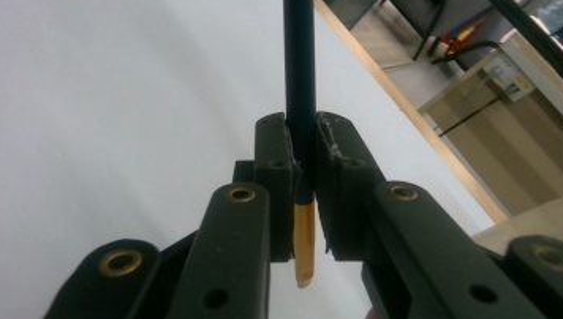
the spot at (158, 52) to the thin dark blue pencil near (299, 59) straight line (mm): 130
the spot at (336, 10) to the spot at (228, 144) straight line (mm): 1608
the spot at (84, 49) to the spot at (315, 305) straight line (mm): 173
